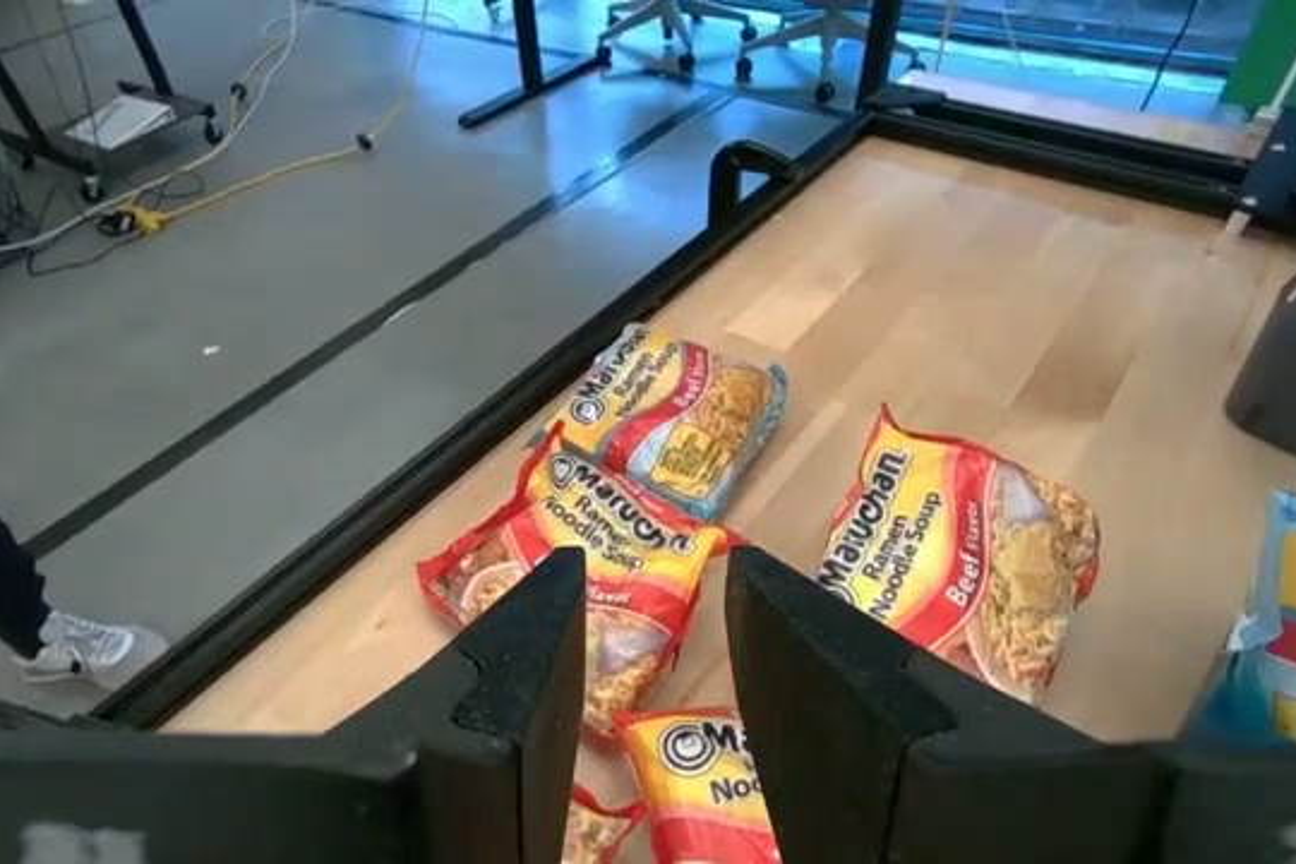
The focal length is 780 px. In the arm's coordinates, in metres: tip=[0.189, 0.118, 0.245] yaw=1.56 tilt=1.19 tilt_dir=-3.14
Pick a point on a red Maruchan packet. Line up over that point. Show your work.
Red Maruchan packet: pixel (598, 829)
Going straight down, the gripper lands: below the image
Gap right in the image ≈ -0.014 m
Gap up in the image ≈ 0.050 m
Image right, in the arm's axes = (cos(yaw), sin(yaw)) = (cos(1.56), sin(1.56)) = (0.011, 1.000)
Image up, in the arm's axes = (-sin(yaw), cos(yaw)) = (-1.000, 0.011)
Move = gap right · image right + gap up · image up = -0.014 · (0.011, 1.000) + 0.050 · (-1.000, 0.011) = (-0.050, -0.013) m
Target = tip + move = (0.189, 0.118) + (-0.050, -0.013) = (0.139, 0.105) m
Length of the move = √((-0.050)² + (-0.013)²) = 0.052 m
Lined up to begin with (within 0.02 m)? 0.052 ≥ 0.02, so no
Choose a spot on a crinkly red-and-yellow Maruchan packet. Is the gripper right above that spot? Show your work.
Crinkly red-and-yellow Maruchan packet: pixel (687, 747)
Going straight down, the gripper lands: below the image
Gap right in the image ≈ 0.022 m
Gap up in the image ≈ 0.077 m
Image right, in the arm's axes = (cos(yaw), sin(yaw)) = (cos(1.56), sin(1.56)) = (0.011, 1.000)
Image up, in the arm's axes = (-sin(yaw), cos(yaw)) = (-1.000, 0.011)
Move = gap right · image right + gap up · image up = 0.022 · (0.011, 1.000) + 0.077 · (-1.000, 0.011) = (-0.077, 0.023) m
Target = tip + move = (0.189, 0.118) + (-0.077, 0.023) = (0.112, 0.141) m
Length of the move = √((-0.077)² + 0.023²) = 0.080 m
Lined up (within 0.02 m)? 0.080 ≥ 0.02, so no
